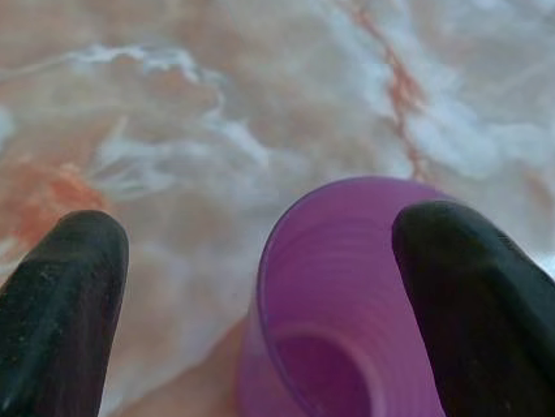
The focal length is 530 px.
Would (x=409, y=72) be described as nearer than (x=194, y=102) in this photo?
No

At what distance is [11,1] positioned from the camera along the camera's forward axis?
0.266 m

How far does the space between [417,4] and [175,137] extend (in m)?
0.207

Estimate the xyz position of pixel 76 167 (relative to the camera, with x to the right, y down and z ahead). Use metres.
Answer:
(-0.085, -0.017, 0.216)

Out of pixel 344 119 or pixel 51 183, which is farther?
pixel 344 119

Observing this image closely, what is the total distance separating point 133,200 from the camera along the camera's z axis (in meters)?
0.213

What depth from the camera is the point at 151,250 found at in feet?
0.663

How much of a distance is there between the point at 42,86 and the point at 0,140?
0.036m

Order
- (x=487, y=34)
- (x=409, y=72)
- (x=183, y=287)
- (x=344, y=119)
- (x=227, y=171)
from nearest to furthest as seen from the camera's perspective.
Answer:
(x=183, y=287) < (x=227, y=171) < (x=344, y=119) < (x=409, y=72) < (x=487, y=34)

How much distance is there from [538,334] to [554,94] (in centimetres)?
30.7

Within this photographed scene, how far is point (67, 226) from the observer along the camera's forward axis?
9.3cm

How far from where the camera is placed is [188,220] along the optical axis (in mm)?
214

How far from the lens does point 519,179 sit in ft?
0.911

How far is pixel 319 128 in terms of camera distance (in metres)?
0.263

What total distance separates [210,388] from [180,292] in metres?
0.037

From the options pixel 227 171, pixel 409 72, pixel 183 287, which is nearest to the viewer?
pixel 183 287

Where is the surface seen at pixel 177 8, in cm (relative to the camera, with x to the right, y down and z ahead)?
(-5.6, -11.3, 29.3)

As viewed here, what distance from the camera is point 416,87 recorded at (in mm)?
301

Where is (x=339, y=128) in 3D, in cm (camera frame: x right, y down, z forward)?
(3.0, -4.0, 26.6)

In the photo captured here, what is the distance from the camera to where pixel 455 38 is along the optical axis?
1.119 feet

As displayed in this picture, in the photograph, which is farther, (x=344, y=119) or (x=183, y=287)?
(x=344, y=119)

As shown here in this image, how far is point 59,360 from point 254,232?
0.159m
